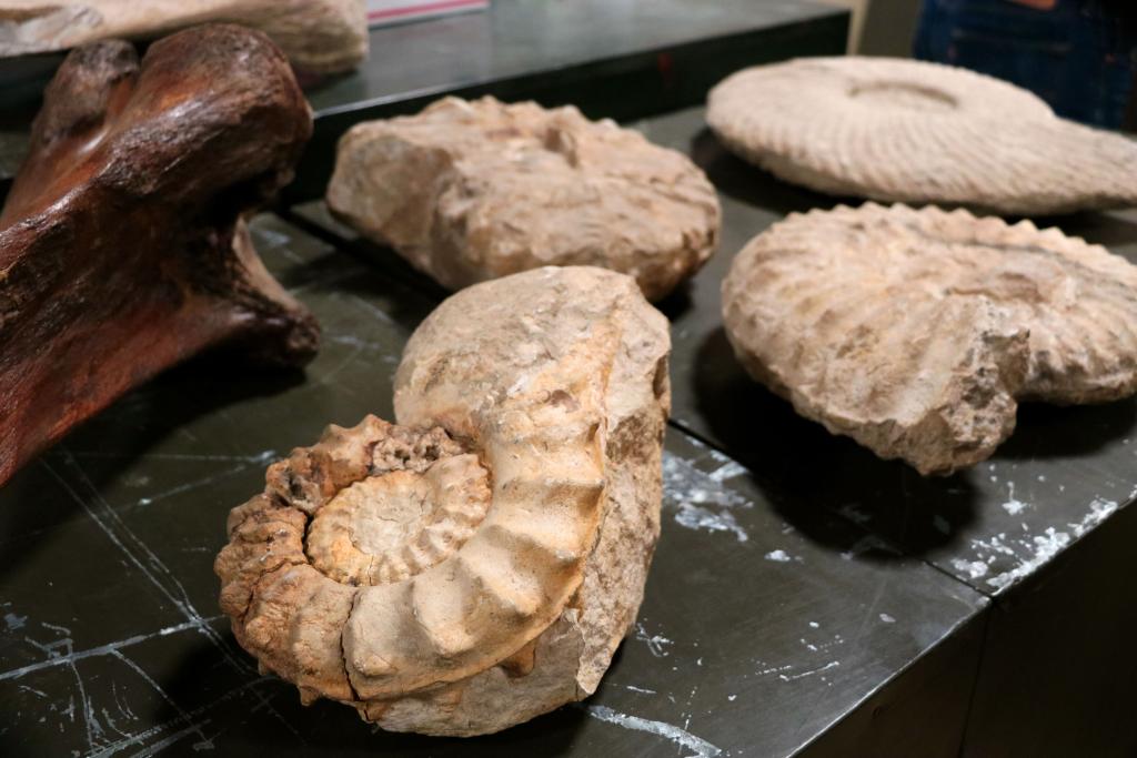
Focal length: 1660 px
Prompt: what is distance of the surface at (91, 475) to the camera
Round it. Reply in plain English.
Response: From the lens, the surface at (91, 475) is about 95 cm away.

Prompt: what is distance of the surface at (422, 521) to the camera
Round it. Reply in plain English.
Response: From the lens, the surface at (422, 521) is about 73 cm away.

Prompt: what is distance of the surface at (672, 544) to the camera
Round it. Reply in plain English.
Response: From the lens, the surface at (672, 544) is about 90 cm away.

Prompt: what is distance of the beige fossil rock at (471, 516) to the camera
Round it. Reply in plain English.
Response: From the lens, the beige fossil rock at (471, 516) is about 72 cm away.

Prompt: what is distance of the surface at (4, 316) to the camera
Round it. Reply in plain English.
Response: From the lens, the surface at (4, 316) is about 82 cm away.

Prompt: what is distance between the beige fossil rock at (471, 516) and the surface at (4, 316)
Round it. Reply in plain English.
Response: The distance separating the beige fossil rock at (471, 516) and the surface at (4, 316) is roughly 28 cm.

Prompt: Kindly provide the distance between the surface at (91, 475) and the surface at (422, 521). Round it. Reply in plain English.
Response: The straight-line distance between the surface at (91, 475) and the surface at (422, 521) is 31 cm.

